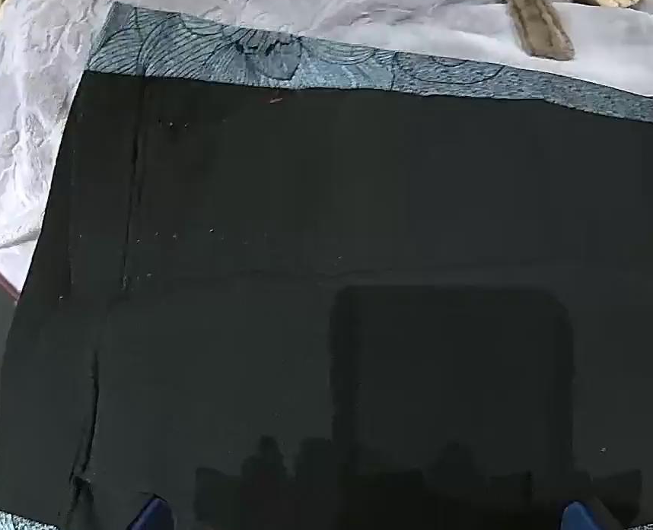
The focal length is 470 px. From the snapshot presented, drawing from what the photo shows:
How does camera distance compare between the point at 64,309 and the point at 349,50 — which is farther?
the point at 349,50

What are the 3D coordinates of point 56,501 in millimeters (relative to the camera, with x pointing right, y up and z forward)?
(-115, -90, 152)

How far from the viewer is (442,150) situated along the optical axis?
0.229 meters

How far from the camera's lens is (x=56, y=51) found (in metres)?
0.244

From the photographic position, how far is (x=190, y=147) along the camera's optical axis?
24.2cm

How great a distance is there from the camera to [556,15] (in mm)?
295

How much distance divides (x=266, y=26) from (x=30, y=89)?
164mm

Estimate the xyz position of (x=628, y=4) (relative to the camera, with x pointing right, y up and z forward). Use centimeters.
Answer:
(24.6, 24.3, 29.8)

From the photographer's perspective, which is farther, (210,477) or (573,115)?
(573,115)

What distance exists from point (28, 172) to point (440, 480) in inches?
11.59

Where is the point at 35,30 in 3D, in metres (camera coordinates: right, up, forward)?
(-0.192, 0.166, 0.239)

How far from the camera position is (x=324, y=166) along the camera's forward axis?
232 mm

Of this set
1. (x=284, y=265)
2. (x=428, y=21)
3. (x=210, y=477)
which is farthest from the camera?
(x=428, y=21)

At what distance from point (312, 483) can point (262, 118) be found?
0.619ft

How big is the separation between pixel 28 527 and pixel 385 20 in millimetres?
365

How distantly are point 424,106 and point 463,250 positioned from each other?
3.72 inches

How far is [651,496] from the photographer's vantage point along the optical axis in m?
0.126

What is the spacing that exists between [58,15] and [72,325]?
21.2 cm

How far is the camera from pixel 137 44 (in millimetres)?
244

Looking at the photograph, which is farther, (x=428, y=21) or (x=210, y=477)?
(x=428, y=21)

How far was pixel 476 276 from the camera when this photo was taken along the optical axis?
0.622ft

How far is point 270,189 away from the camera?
229 millimetres

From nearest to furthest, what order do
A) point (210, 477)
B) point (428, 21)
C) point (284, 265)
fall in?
point (210, 477)
point (284, 265)
point (428, 21)
